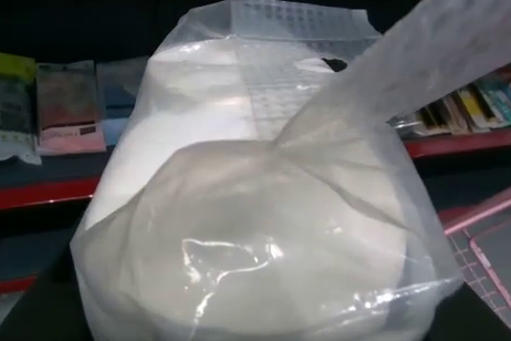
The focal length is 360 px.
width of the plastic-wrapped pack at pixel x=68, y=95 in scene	4 inches
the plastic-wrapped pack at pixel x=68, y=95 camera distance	27 inches
